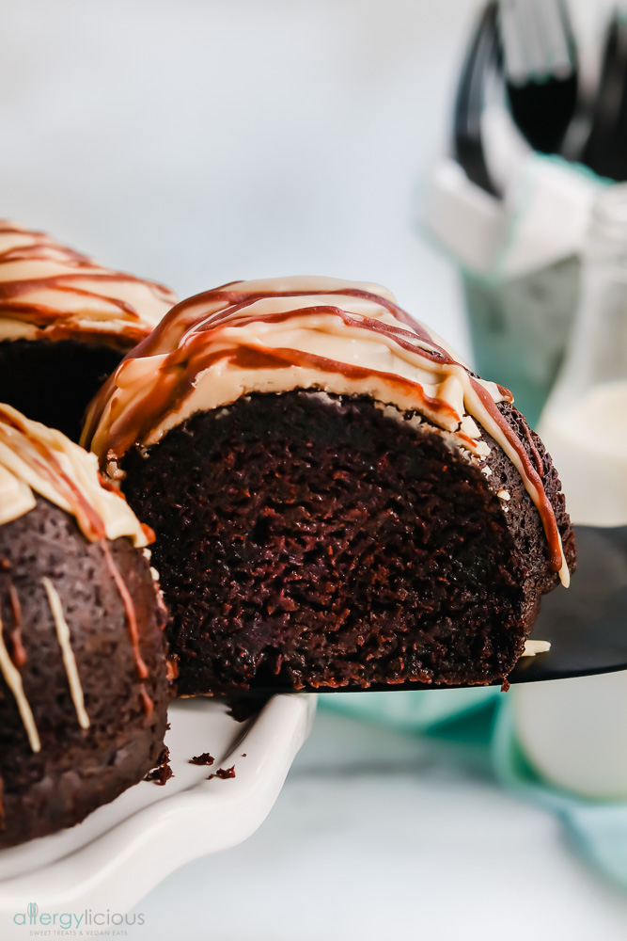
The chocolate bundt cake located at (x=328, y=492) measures 9.5 cm across.
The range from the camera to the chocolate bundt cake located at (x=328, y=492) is 29.9 cm.
